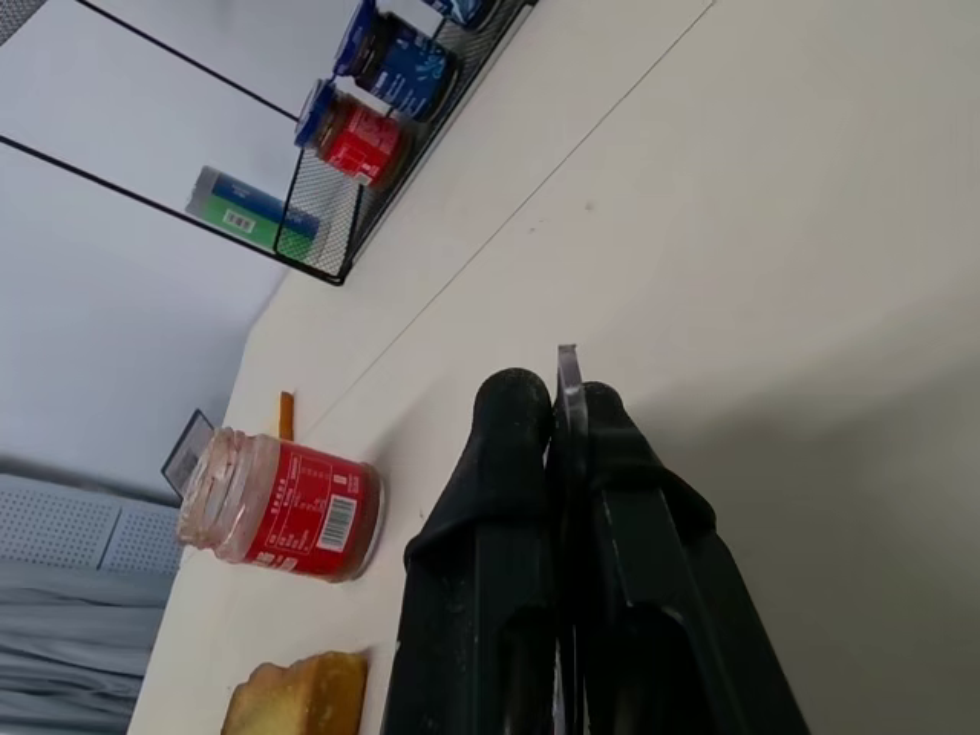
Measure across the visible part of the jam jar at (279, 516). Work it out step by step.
Physical size ≈ 5.4 cm
Edge pixels: (266, 566), (300, 446)
Size in the image = √((300 - 266)² + (566 - 446)²) = 125 px
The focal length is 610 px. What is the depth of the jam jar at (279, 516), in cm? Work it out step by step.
Depth = focal length × physical size / size in the image = 610 × 5.4 / 125 = 26.4 cm
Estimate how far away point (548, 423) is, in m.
0.085
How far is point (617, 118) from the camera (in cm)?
22.9
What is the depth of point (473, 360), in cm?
26.1
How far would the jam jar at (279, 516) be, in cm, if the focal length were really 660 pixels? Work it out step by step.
Depth = focal length × physical size / size in the image = 660 × 5.4 / 125 = 28.5 cm
